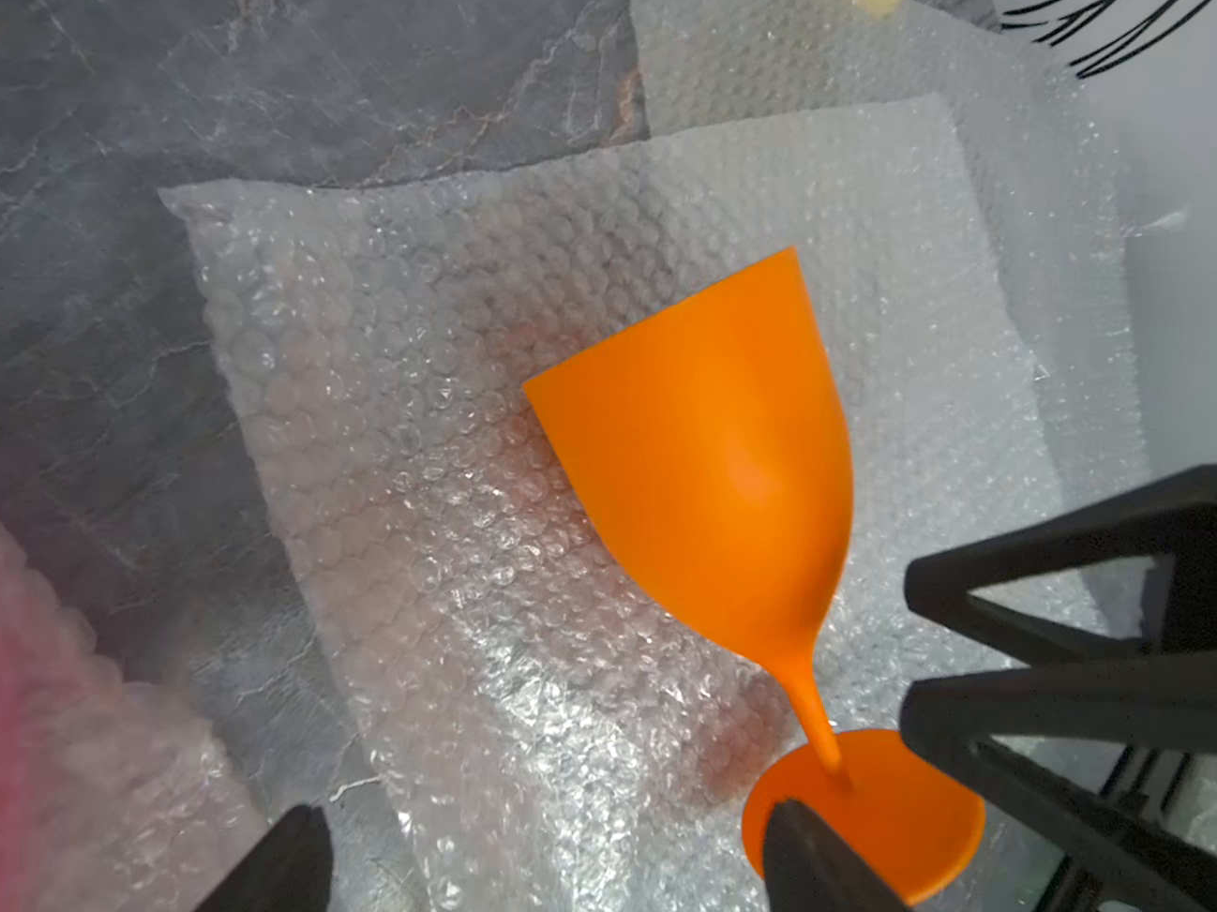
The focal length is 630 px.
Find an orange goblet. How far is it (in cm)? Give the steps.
Position in the image: (712, 462)
Edge pixels: (656, 314), (934, 895)
Size in the image = √((934 - 656)² + (895 - 314)²) = 644 px
Real size ≈ 16.5 cm
Distance = focal length × real size / size in the image = 630 × 16.5 / 644 = 16.1 cm
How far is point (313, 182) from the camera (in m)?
0.179
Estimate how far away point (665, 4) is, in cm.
25.4
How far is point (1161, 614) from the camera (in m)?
0.167
